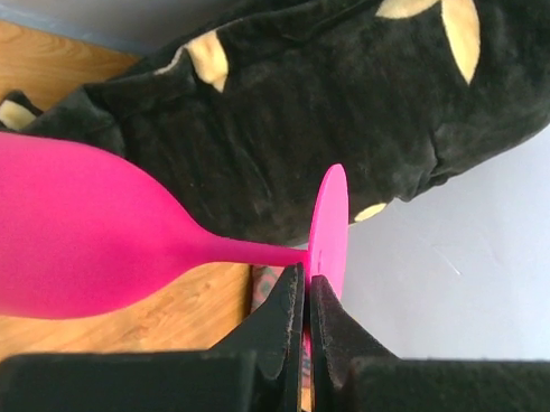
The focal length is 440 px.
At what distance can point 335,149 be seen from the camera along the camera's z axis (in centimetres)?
42.4

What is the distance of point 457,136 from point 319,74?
0.16m

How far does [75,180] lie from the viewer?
0.534ft

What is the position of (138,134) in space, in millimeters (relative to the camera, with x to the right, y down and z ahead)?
(-130, -68, 430)

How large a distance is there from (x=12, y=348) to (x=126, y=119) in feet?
0.74

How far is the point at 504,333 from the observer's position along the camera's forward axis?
79.8 cm

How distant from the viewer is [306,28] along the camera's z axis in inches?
15.62

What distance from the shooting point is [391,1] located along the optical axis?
396mm

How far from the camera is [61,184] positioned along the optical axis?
6.33 inches

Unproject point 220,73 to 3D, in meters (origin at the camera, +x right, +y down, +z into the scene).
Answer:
(-0.051, -0.124, 0.418)

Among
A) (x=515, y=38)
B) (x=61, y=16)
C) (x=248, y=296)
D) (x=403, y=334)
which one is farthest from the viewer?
(x=403, y=334)

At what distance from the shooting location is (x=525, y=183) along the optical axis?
743 millimetres

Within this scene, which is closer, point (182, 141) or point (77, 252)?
point (77, 252)

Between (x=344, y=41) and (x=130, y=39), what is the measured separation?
31.4 cm

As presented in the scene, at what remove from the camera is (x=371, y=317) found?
0.89 metres

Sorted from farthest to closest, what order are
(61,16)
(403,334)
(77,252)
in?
1. (403,334)
2. (61,16)
3. (77,252)

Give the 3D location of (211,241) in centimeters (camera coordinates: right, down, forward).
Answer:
(-2.5, 1.4, 17.3)

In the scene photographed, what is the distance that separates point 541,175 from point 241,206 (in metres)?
0.57

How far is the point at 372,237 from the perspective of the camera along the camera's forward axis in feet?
2.82

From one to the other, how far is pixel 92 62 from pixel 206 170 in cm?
22.8

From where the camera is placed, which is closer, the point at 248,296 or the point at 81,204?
the point at 81,204

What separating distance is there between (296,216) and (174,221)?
1.015 feet

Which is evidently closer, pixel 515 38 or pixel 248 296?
pixel 515 38
